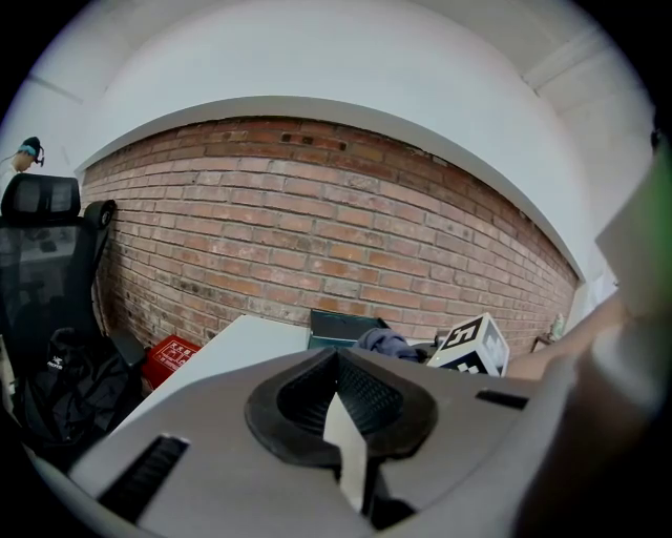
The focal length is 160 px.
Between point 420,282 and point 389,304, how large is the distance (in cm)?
14.1

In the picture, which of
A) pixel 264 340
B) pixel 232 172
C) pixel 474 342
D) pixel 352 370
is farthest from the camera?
pixel 232 172

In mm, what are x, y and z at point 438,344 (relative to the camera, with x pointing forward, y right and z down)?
(196, 151, 111)

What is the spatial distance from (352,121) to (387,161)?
0.582 feet

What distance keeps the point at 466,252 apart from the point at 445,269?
0.127m

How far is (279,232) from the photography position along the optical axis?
48.6cm

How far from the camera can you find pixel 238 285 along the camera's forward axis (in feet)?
1.641

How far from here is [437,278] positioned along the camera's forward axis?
0.533m

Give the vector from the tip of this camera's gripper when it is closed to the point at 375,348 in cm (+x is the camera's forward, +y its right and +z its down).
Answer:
(14.5, 6.1, 8.5)

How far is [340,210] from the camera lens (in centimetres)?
48.7

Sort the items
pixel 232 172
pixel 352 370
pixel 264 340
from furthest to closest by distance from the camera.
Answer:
pixel 232 172, pixel 264 340, pixel 352 370

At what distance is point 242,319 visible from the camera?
472 mm

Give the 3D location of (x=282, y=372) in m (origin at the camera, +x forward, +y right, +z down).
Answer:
(0.067, -0.026, 0.051)

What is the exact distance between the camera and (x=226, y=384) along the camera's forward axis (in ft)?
0.167

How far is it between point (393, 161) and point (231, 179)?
0.568 metres

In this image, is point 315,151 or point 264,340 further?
point 315,151

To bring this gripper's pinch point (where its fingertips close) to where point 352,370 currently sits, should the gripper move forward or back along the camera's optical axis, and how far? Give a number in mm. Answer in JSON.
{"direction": "back", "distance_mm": 26}

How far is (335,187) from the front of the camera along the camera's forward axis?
0.477 meters

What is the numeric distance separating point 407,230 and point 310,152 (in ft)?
1.384

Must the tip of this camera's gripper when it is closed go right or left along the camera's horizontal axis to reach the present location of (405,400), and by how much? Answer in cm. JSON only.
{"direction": "right", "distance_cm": 1.8}

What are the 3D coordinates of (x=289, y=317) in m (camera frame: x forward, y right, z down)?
(0.522, -0.160, 0.170)

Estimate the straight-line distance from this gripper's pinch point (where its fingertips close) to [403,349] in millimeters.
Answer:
187

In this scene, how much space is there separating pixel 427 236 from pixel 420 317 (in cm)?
30.3

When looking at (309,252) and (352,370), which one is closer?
(352,370)

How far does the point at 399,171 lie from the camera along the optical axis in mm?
477

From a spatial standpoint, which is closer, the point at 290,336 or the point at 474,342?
the point at 474,342

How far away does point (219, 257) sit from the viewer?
485 millimetres
